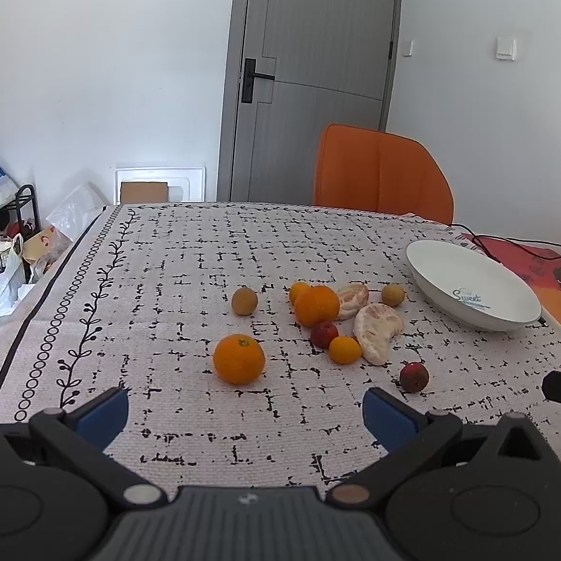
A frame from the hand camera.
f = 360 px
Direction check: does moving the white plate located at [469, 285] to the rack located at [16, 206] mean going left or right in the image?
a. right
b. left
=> b.
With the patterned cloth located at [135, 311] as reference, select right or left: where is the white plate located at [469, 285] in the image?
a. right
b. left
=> a.
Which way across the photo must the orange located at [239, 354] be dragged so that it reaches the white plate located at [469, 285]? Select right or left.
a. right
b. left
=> a.
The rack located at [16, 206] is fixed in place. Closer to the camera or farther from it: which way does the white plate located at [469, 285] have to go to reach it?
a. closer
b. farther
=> b.
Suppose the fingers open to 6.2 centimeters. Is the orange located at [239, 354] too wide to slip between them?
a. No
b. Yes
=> a.
